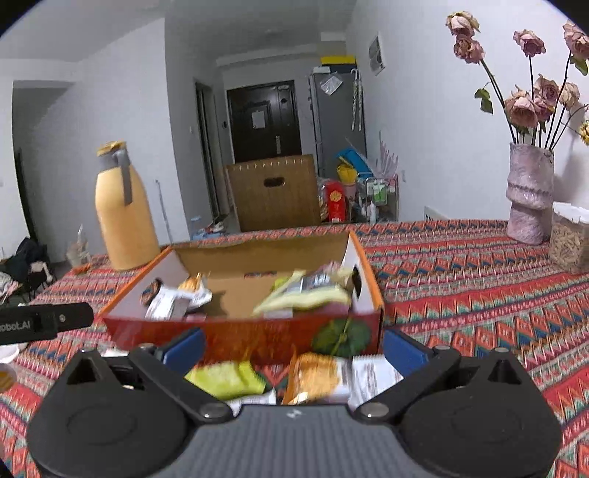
**Question:** Quick one: the spot at 348,166 nearer the lens than the spot at 228,332? Answer in JSON.
**Answer:** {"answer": false}

**Question:** Quick one: the spot at 73,170 nearer the lens than the spot at 238,175? Answer in JSON.
**Answer:** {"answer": false}

**Question:** Quick one: the spot at 452,56 nearer the lens than the spot at 470,232? Answer in JSON.
**Answer:** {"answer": false}

**Question:** Where along the depth axis is the spot at 200,64, counting from the camera? Report lengths in m. Answer in JSON.
**Answer:** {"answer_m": 2.89}

**Question:** Not the pixel distance, the real one: how far is the spot at 228,332 from the spot at 238,175? Report lengths in m. Answer in JSON.
**Answer:** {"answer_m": 1.00}

